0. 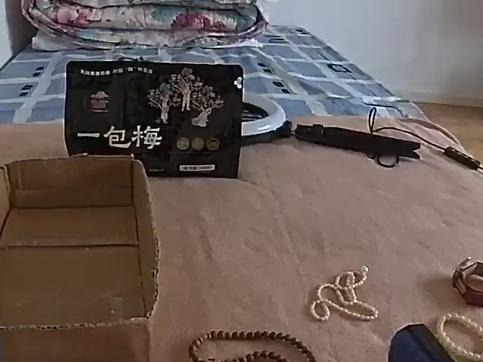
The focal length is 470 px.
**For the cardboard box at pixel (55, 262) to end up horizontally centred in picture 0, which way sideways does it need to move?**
Right

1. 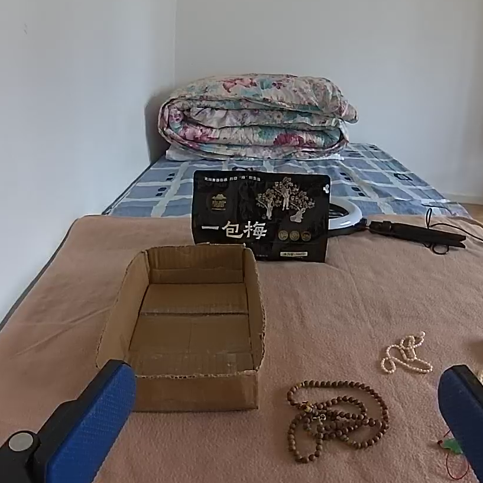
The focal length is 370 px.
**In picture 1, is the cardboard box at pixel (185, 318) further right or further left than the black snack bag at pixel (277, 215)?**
Left

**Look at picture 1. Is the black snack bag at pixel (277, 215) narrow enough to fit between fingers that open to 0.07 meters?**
No

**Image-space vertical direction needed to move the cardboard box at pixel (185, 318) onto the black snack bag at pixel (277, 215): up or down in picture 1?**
Up

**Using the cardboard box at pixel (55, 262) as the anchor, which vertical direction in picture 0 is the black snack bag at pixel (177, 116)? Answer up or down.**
Up

